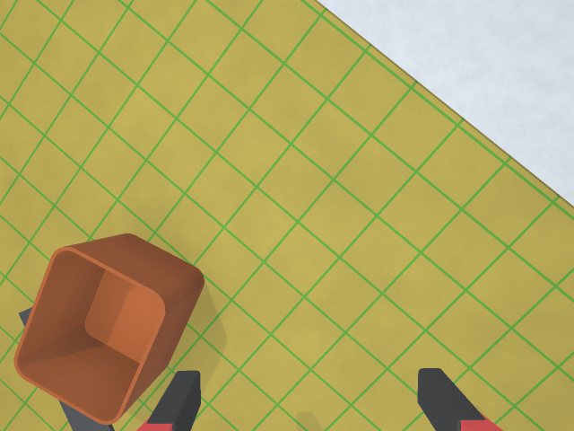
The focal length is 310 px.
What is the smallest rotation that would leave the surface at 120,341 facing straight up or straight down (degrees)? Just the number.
0
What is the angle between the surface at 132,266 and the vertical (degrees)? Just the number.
0
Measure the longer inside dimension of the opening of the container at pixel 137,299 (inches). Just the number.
3.3
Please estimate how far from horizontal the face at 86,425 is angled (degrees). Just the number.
0
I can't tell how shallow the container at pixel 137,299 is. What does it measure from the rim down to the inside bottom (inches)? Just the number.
2.0
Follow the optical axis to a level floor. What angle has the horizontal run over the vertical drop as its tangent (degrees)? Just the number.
9
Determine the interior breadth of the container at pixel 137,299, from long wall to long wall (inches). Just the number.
2.7
